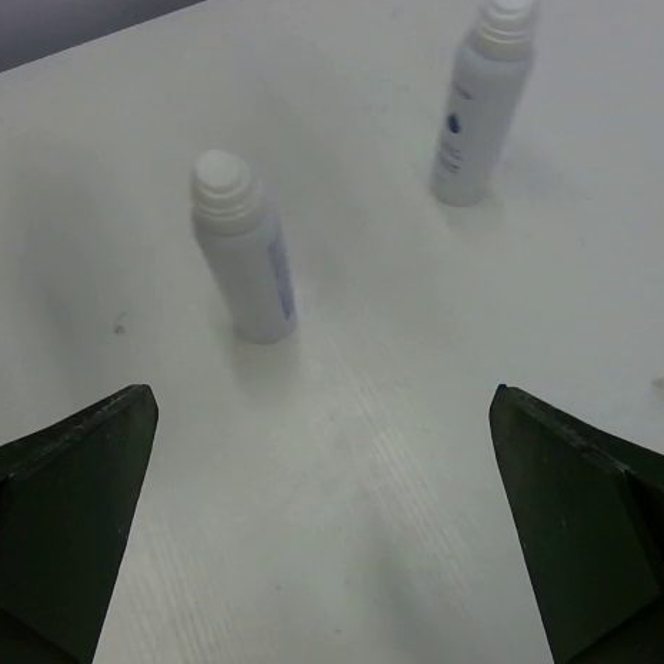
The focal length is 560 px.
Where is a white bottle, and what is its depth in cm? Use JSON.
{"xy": [493, 63], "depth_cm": 29.6}
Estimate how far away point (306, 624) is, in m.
0.305
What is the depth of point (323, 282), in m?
0.390
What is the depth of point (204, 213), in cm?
24.9
